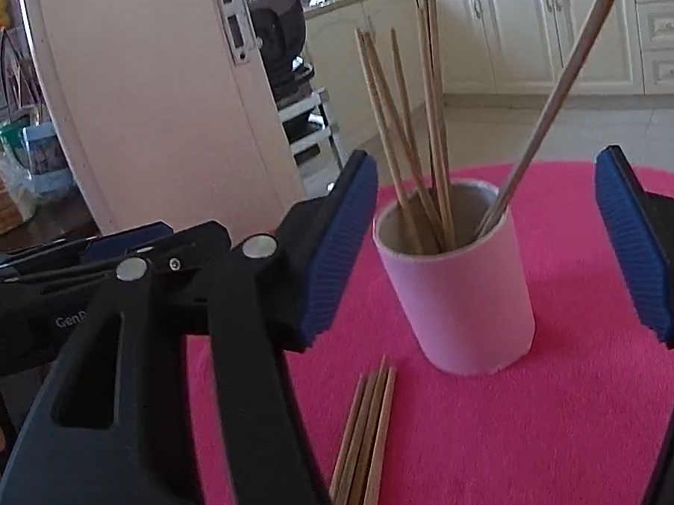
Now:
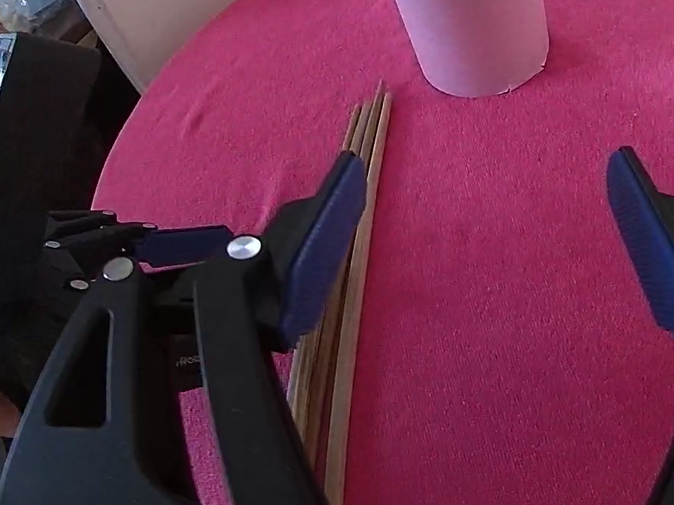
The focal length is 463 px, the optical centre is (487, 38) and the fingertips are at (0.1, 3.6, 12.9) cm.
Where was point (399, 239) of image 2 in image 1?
[406, 487]
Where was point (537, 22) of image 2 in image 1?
[521, 318]
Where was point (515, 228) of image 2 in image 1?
[504, 481]
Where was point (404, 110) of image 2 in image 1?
[407, 383]
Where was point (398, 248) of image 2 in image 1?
[405, 493]
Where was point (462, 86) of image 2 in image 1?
[457, 367]
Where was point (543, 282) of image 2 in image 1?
out of view
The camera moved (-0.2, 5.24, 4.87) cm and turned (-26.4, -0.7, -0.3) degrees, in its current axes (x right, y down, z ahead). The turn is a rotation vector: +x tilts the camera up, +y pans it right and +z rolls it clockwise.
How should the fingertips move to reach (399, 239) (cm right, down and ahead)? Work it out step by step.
Same point in image 1: (406, 487)
Lens distortion: too large to triangulate
Estimated depth ≈ 19.0 cm
Right of the camera ≈ -3.9 cm
Down from the camera ≈ 9.0 cm
Offset = (right, down, depth) - fingertips = (-3.9, 9.0, 19.0) - (0.1, 3.6, 12.9) = (-4.0, 5.4, 6.1) cm
Is that point where the fingertips would close? no
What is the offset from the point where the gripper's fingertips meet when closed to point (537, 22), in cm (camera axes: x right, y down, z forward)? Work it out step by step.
Same point in image 1: (521, 318)
Lens distortion: too large to triangulate
Estimated depth ≈ 24.1 cm
Right of the camera = (x - centre x) * depth / focal length = (537 - 487) * 24.1 / 463 = 2.6 cm
Down from the camera = (y - centre y) * depth / focal length = (22 - 38) * 24.1 / 463 = -0.8 cm
Offset = (right, down, depth) - fingertips = (2.6, -0.8, 24.1) - (0.1, 3.6, 12.9) = (2.5, -4.4, 11.2) cm
Is that point where the fingertips would close? no
